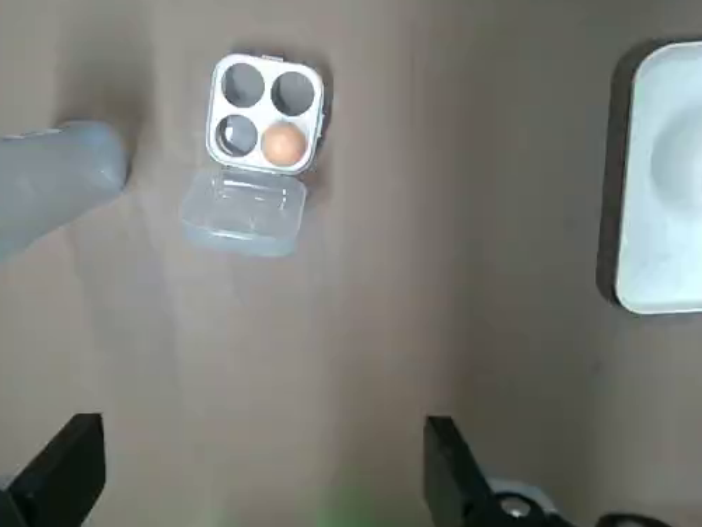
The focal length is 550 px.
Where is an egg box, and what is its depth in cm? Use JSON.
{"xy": [243, 208], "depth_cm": 47.6}
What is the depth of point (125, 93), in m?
0.540
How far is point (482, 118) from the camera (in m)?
0.529
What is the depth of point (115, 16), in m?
0.521
